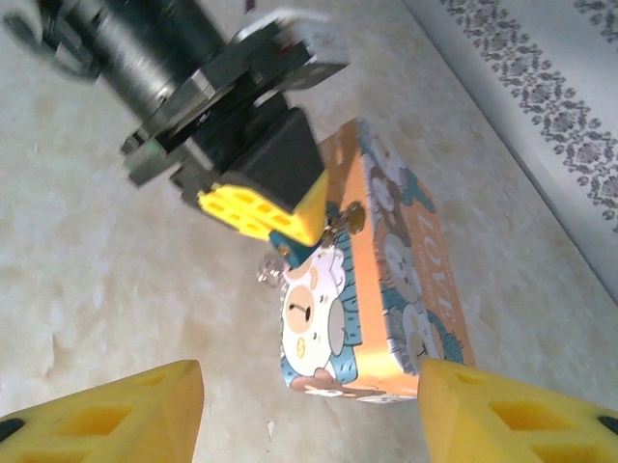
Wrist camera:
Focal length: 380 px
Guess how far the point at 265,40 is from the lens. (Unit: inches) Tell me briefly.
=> Depth: 6.0 inches.
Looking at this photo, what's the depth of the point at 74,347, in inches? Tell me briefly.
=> Somewhere near 9.0 inches.
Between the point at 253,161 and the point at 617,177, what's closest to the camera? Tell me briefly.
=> The point at 253,161.
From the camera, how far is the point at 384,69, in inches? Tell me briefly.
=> It's roughly 22.2 inches from the lens.
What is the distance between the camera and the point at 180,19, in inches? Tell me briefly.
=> Maybe 6.0 inches.
